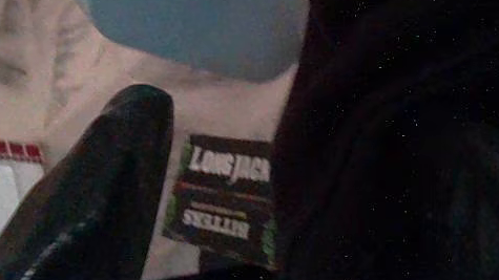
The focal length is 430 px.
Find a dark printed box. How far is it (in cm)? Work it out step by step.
Position in the image: (225, 200)
Endpoints: (217, 252), (230, 139)
Apparent size = √((230 - 217)² + (252 - 139)²) = 114 px
Actual size ≈ 19.2 cm
Distance = focal length × actual size / apparent size = 430 × 19.2 / 114 = 72.4 cm
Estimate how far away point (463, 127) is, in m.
0.08
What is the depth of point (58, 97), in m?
1.31
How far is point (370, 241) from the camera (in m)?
0.10
